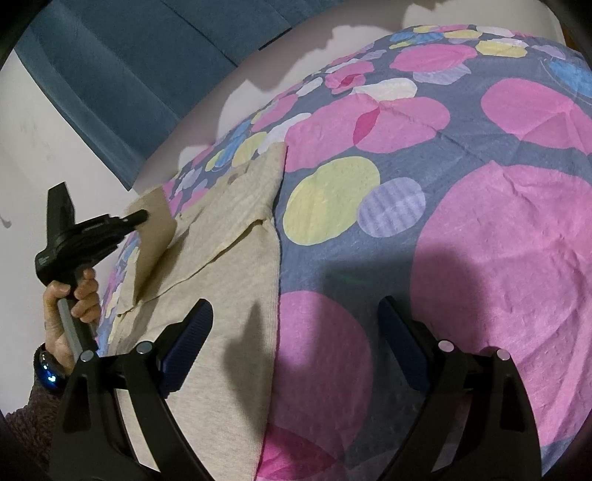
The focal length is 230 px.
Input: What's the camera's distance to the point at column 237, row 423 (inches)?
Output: Around 3.9 inches
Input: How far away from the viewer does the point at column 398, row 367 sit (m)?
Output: Around 0.083 meters
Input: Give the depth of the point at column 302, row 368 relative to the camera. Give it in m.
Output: Around 0.111 meters
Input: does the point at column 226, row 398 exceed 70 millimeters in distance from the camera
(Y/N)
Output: Y
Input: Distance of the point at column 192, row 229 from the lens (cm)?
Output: Around 35.8 centimeters
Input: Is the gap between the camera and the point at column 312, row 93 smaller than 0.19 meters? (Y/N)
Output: N
